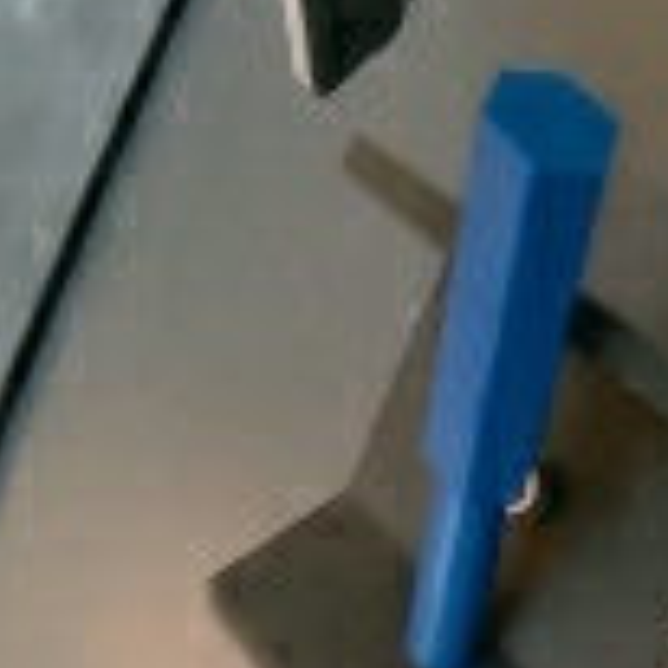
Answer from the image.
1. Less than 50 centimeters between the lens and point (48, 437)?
yep
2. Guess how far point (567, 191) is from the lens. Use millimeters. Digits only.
146
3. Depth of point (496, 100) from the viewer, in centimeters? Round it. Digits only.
15
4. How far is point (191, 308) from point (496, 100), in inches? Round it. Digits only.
7
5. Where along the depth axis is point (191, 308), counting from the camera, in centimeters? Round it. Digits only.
32
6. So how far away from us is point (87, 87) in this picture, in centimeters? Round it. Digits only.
35
